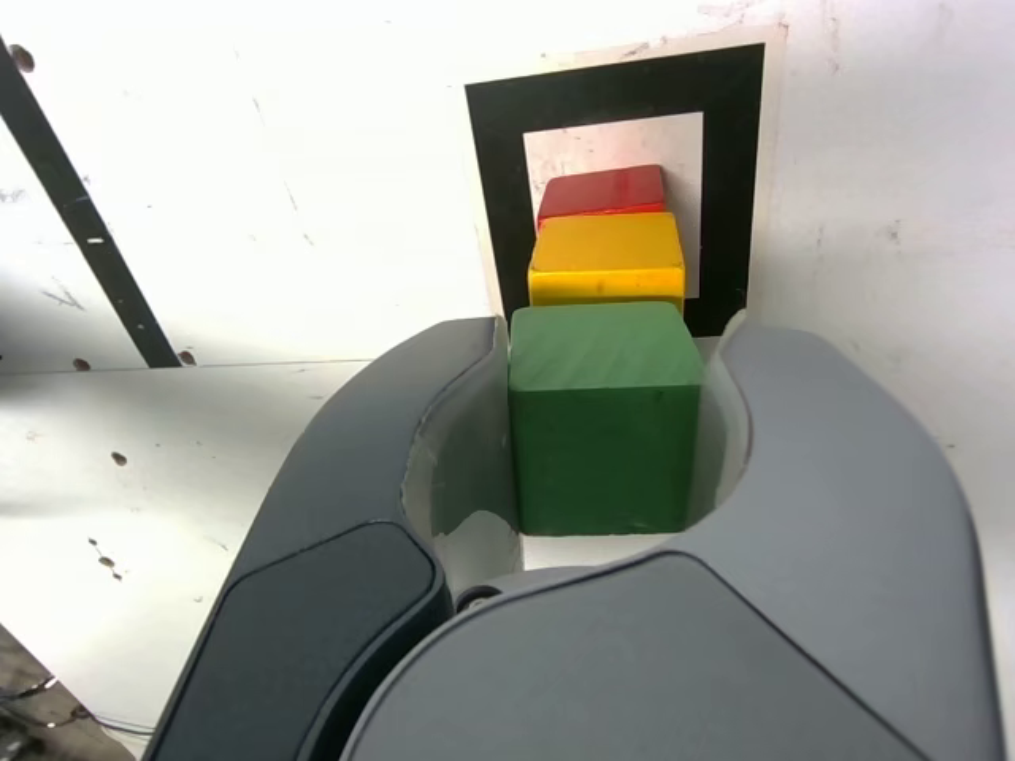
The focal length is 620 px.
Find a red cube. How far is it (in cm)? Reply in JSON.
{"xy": [614, 191], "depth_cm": 20.4}
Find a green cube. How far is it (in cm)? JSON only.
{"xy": [605, 387], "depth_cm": 11.7}
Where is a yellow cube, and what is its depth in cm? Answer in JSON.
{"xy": [611, 257], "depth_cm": 16.5}
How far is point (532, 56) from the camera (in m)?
0.204
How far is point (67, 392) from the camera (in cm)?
33.4
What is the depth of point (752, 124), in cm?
20.6
